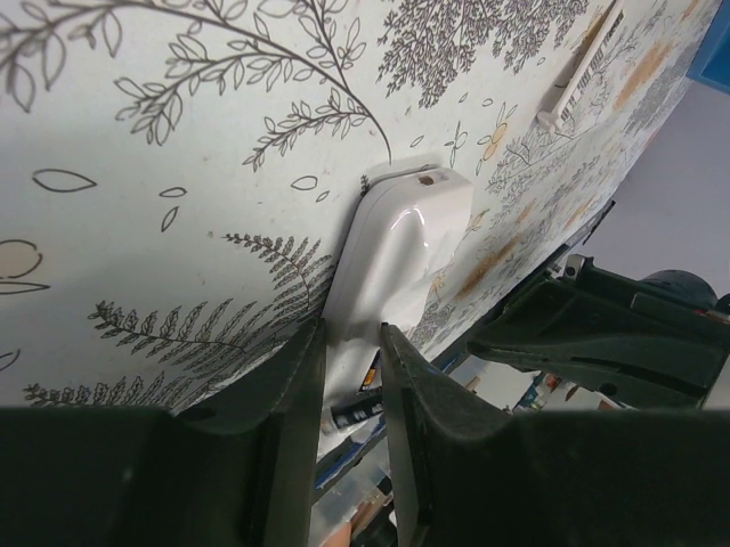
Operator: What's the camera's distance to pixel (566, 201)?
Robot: 39 cm
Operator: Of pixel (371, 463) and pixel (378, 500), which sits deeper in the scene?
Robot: Pixel (378, 500)
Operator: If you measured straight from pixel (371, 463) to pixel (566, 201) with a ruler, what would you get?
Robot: 36 cm
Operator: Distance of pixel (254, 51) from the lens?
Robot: 7 cm
